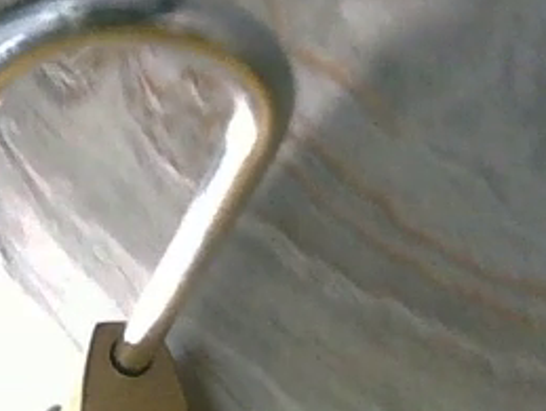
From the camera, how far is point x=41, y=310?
12.7 centimeters or so.
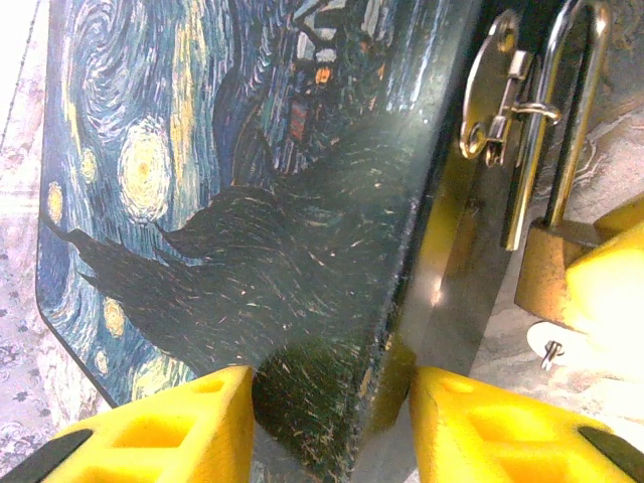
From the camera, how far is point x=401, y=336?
7.2 centimeters or so.
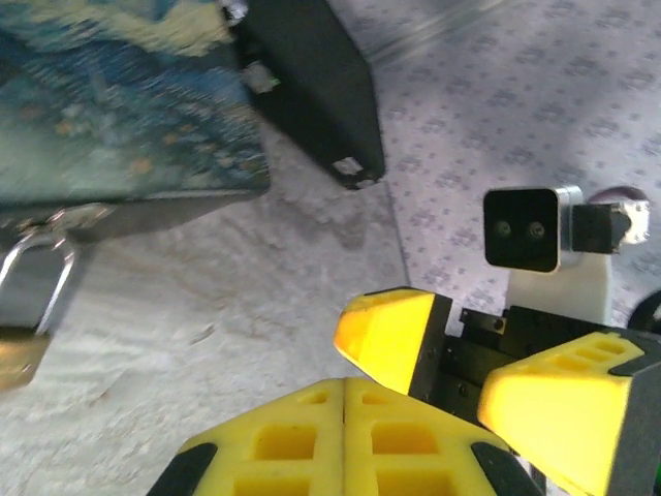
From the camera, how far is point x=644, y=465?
12.0 centimeters or so.
